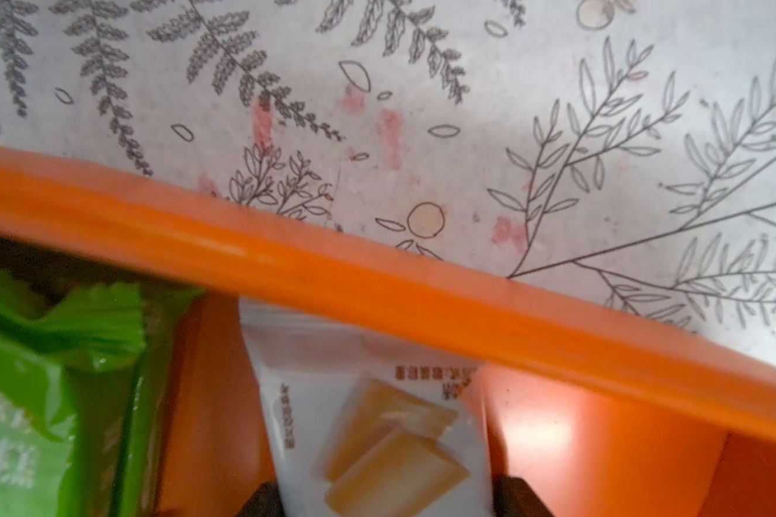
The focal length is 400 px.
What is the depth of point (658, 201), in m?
0.092
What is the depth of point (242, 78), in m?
0.086
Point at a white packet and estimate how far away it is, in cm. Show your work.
Location: (373, 410)
Opposite edges: (275, 470), (485, 446)
Span in the image = √((485 - 275)² + (470 - 446)²) = 211 px
True span ≈ 4.2 cm
Depth = focal length × true span / span in the image = 400 × 4.2 / 211 = 8.0 cm
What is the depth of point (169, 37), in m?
0.084
